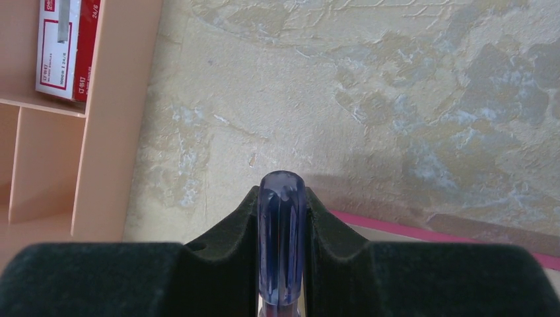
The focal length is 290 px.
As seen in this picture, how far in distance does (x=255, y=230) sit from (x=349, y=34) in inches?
4.80

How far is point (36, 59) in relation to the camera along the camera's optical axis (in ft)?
0.64

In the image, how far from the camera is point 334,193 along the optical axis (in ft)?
0.56

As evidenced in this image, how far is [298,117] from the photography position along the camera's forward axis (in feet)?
0.57

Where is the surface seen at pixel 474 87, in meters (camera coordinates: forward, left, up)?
(0.141, -0.094, 0.038)

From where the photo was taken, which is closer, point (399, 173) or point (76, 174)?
point (399, 173)

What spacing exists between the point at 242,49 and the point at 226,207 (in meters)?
0.10

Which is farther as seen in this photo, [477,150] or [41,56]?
[41,56]

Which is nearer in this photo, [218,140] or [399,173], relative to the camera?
[399,173]

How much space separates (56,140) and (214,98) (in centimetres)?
10.6

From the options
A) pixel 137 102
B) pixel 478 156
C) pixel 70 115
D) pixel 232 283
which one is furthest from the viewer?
pixel 137 102

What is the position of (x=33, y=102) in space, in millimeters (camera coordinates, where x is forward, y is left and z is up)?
(181, 161, 39)

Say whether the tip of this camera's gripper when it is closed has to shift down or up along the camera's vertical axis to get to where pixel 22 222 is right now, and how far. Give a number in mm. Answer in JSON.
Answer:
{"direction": "down", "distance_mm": 23}

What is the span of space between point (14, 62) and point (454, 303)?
0.26 m

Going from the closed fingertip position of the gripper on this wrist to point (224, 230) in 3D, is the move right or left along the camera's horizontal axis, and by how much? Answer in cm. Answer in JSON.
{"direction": "left", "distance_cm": 1.7}

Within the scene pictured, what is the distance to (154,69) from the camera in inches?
8.31

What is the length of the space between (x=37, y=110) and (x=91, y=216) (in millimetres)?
76

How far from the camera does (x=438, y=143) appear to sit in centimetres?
14.9

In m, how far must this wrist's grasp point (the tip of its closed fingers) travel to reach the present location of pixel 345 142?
0.05

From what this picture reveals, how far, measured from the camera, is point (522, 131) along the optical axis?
0.445 feet

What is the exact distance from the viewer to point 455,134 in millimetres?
146

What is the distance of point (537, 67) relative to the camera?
0.13 meters

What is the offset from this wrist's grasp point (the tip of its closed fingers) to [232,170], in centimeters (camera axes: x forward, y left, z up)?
(4.4, 3.4, 1.1)

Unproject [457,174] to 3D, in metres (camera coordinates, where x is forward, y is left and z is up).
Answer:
(0.146, -0.089, -0.006)

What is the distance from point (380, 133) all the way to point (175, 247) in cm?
14.0

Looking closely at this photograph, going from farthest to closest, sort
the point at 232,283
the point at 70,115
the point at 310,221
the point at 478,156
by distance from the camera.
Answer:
the point at 70,115 > the point at 478,156 > the point at 310,221 > the point at 232,283

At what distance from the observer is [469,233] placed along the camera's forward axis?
0.15 m
